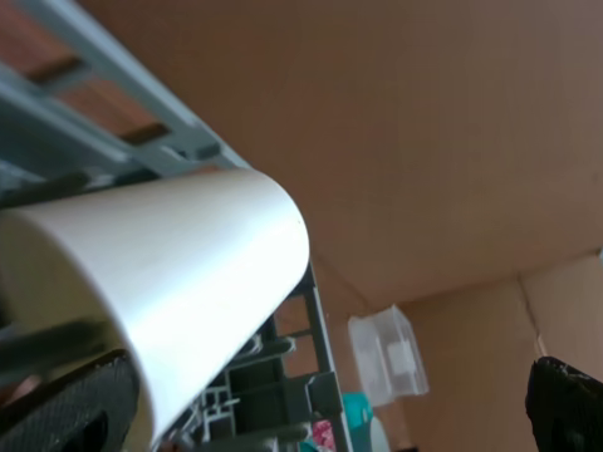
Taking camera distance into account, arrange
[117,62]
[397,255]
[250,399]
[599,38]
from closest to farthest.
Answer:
[117,62], [250,399], [599,38], [397,255]

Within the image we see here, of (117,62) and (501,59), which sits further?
(501,59)

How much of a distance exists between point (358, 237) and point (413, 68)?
0.413 meters

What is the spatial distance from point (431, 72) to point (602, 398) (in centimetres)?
39.6

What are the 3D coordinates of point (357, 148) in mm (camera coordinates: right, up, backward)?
(71, 97, -510)

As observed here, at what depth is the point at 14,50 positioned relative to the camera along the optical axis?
259mm

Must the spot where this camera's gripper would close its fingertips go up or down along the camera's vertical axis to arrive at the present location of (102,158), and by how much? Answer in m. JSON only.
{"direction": "up", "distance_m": 0.068}

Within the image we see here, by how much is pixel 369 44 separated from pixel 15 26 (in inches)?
10.39

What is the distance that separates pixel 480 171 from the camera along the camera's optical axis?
600 mm

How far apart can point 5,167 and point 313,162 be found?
1.179 feet

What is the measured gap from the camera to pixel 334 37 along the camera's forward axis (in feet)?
1.169

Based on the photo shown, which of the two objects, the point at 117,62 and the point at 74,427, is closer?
the point at 74,427

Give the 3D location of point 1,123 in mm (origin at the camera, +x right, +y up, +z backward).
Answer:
(-125, 43, -180)

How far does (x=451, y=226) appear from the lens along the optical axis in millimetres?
784

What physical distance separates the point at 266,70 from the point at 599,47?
1.129 feet

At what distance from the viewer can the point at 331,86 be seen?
408 millimetres

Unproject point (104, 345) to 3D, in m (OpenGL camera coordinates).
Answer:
(-0.050, -0.031, -0.108)

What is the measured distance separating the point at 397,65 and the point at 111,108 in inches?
10.20

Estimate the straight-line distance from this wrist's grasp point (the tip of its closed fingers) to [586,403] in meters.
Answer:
0.052

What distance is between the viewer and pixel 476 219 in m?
0.768

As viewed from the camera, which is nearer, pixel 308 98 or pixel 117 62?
pixel 117 62

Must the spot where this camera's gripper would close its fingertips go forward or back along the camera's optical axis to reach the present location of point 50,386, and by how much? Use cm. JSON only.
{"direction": "back", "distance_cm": 2.0}

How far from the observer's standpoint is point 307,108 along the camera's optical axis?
0.434m

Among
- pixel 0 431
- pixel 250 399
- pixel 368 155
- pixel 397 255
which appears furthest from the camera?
pixel 397 255

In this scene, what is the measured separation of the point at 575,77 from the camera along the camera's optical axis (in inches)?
17.05

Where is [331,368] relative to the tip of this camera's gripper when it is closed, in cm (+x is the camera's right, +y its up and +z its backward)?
(1.7, -7.9, -22.7)

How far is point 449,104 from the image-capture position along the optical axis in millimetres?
453
